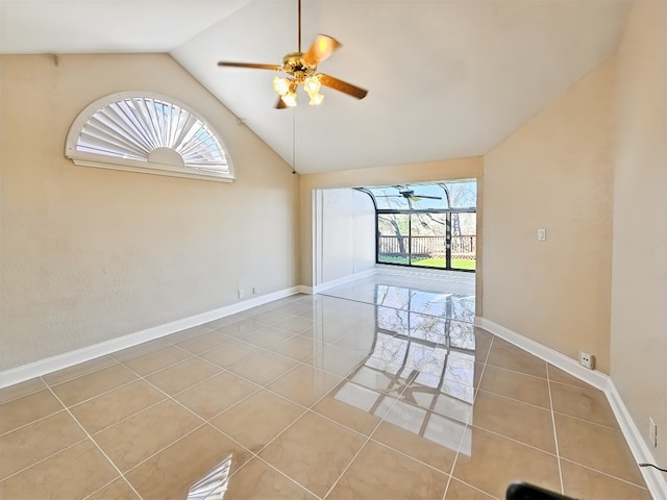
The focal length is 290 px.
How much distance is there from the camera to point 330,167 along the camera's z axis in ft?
16.3

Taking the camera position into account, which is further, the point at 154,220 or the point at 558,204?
the point at 154,220

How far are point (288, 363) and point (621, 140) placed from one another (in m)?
3.30

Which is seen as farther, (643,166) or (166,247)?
(166,247)

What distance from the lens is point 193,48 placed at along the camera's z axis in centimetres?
331

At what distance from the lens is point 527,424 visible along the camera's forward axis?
198cm

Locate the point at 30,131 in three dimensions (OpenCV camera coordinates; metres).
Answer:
(-2.68, -1.05, 2.56)

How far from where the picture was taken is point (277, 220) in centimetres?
508

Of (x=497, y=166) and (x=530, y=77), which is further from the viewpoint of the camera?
(x=497, y=166)

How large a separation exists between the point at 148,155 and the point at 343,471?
3622mm

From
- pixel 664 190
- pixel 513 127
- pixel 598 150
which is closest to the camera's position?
pixel 664 190

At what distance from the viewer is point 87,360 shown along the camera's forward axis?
292cm

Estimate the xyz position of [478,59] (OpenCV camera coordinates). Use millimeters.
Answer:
(1274, -1667, 2529)

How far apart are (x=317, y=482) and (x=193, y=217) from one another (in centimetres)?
332

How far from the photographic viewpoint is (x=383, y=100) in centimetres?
324

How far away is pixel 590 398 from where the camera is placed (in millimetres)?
2248

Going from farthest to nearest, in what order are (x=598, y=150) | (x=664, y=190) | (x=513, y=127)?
(x=513, y=127), (x=598, y=150), (x=664, y=190)

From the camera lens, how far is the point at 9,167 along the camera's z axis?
8.08ft

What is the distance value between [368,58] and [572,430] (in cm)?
340

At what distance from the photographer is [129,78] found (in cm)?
316

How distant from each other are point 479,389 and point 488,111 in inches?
106

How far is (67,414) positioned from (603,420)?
384 centimetres

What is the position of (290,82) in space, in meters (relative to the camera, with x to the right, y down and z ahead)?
(-0.34, -1.30, 2.24)
